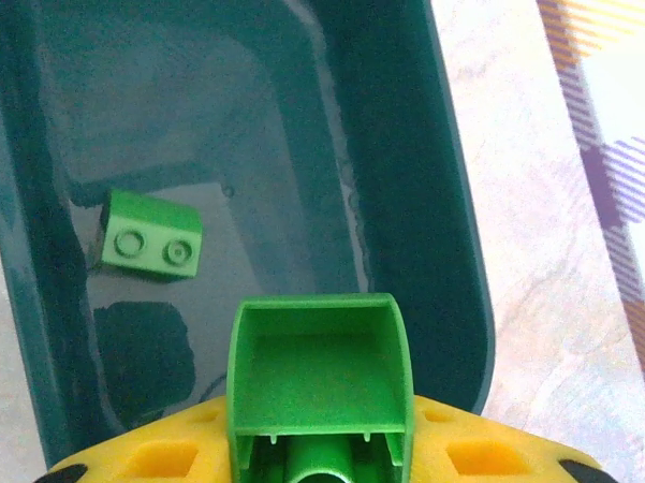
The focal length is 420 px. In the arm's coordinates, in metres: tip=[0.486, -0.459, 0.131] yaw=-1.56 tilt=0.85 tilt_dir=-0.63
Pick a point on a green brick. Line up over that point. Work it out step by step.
Green brick: at (319, 370)
Where the gripper would land: (320, 418)
Gap right in the picture: about -0.006 m
Gap up in the picture: about 0.011 m
Picture right, in the arm's axes = (cos(yaw), sin(yaw)) = (cos(-1.56), sin(-1.56)) = (0.011, -1.000)
Picture up, in the arm's axes = (-sin(yaw), cos(yaw)) = (1.000, 0.011)
Move = gap right * picture right + gap up * picture up = -0.006 * (0.011, -1.000) + 0.011 * (1.000, 0.011) = (0.011, 0.006) m
New position = tip + move = (0.486, -0.459) + (0.011, 0.006) = (0.497, -0.453) m
Distance to move = sqrt(0.011^2 + 0.006^2) = 0.013 m
Lined up to begin with (within 0.02 m)? 0.013 < 0.02, so yes
